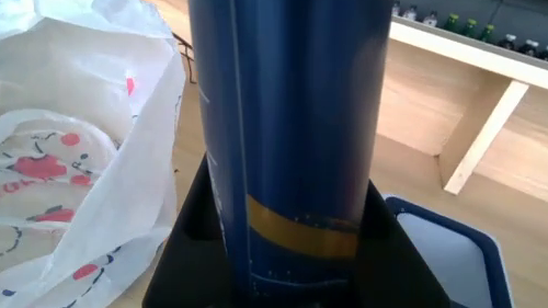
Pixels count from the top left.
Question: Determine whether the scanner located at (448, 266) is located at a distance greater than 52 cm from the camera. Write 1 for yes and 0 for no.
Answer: 0

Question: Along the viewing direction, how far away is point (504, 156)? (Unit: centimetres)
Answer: ~52.4 cm

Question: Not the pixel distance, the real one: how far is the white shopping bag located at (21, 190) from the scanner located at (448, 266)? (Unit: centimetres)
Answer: ~31.4 cm

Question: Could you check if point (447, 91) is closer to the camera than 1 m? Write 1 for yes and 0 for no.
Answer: 1

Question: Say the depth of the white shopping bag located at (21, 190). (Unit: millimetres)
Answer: ~264 mm

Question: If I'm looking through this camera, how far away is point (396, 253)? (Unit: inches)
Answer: ~3.1 in

